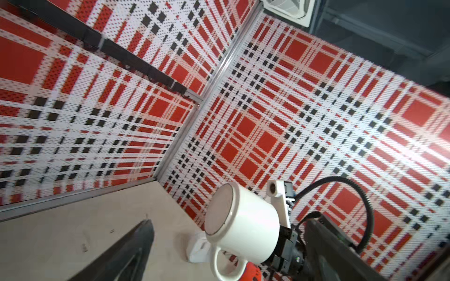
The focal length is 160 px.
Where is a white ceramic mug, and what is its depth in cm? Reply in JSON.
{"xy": [241, 219], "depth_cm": 19.4}
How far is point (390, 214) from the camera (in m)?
0.557
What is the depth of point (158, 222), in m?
0.615
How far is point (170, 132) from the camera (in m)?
0.769
